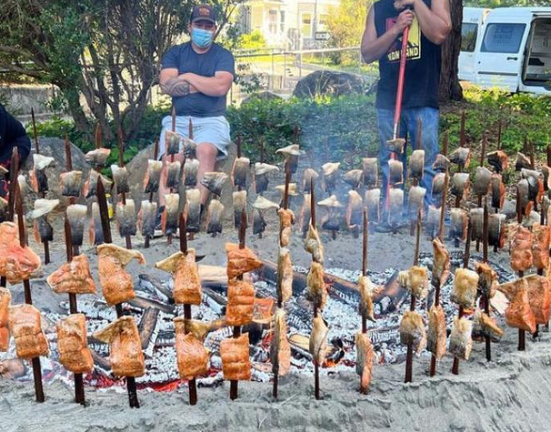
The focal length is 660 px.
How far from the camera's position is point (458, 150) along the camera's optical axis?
335 centimetres

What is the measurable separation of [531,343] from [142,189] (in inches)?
189

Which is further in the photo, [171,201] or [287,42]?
[287,42]

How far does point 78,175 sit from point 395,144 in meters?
1.71

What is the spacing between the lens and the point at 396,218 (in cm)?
402

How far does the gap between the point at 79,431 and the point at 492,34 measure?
1726cm

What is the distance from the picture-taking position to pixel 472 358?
8.57 feet

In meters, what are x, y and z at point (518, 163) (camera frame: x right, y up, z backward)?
(1.17, 0.25, -3.25)

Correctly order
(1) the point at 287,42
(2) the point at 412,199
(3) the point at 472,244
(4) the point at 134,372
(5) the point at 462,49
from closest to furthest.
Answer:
(4) the point at 134,372 < (2) the point at 412,199 < (3) the point at 472,244 < (5) the point at 462,49 < (1) the point at 287,42

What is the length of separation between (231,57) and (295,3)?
143 ft

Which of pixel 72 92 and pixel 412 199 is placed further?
pixel 72 92

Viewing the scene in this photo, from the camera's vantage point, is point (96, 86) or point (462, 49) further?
point (462, 49)

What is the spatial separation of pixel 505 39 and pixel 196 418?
16844mm

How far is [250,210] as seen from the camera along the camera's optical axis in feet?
18.6

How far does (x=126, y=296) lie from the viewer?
6.92ft

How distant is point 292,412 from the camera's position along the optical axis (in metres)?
2.15

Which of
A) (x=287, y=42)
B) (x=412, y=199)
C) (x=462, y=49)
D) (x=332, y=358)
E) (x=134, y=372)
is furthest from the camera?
(x=287, y=42)

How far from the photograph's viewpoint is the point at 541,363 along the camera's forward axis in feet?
8.55

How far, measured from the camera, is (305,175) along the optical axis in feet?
10.6

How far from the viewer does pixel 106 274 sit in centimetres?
207

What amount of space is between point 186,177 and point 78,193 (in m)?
0.67

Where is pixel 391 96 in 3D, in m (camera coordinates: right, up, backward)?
(0.84, 0.87, -4.87)

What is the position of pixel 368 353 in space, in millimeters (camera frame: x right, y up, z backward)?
(318, -471, -2250)
